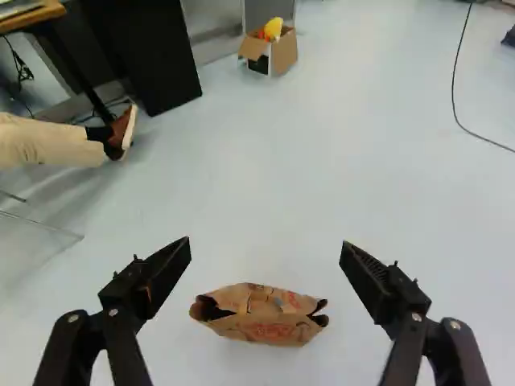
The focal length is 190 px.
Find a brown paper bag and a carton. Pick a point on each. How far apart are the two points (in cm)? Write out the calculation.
Brown paper bag: pixel (244, 311), depth ~ 48.6 cm
Carton: pixel (267, 58), depth ~ 164.0 cm
Difference in the image plane ~ 150.4 cm
Depth difference = 164.0 - 48.6 = 115.4 cm
Total distance = sqrt(difference in the image plane**2 + depth difference**2) = sqrt(150.4**2 + 115.4**2) = 189.6 cm
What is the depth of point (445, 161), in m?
1.274
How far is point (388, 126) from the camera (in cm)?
144.7
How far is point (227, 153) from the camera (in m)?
1.250
